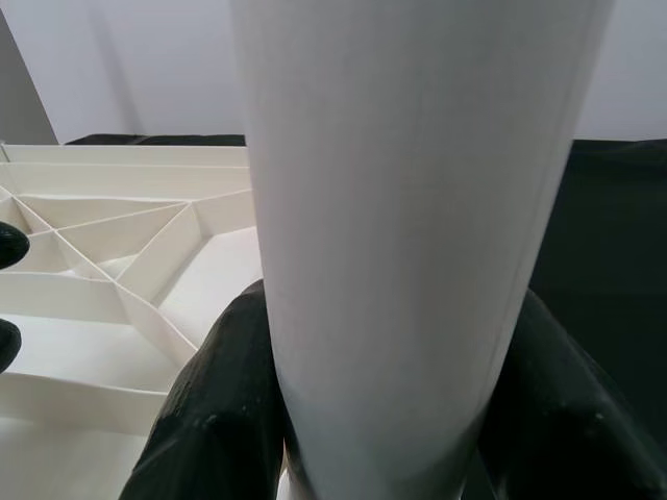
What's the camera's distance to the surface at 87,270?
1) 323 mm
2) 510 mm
1) 323 mm
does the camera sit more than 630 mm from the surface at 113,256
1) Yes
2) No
2) No
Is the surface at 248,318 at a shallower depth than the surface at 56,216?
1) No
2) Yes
2) Yes
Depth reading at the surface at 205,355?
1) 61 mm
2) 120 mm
1) 61 mm
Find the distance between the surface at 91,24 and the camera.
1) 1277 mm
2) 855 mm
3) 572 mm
3) 572 mm
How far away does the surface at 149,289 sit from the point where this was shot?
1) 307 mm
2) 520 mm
1) 307 mm
